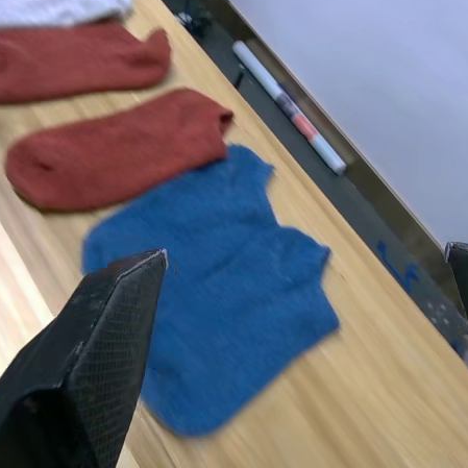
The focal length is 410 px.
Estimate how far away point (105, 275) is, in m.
0.08
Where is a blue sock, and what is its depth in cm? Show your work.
Location: (243, 301)
Edges: (146, 194), (272, 377)
Size in pixels = sqrt((272 - 146)^2 + (377 - 194)^2) = 222 px
Physical size: about 17.3 cm
Depth = focal length * physical size / size in pixels = 410 * 17.3 / 222 = 32.0 cm
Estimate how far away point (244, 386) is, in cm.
27.9
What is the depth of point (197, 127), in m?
0.39
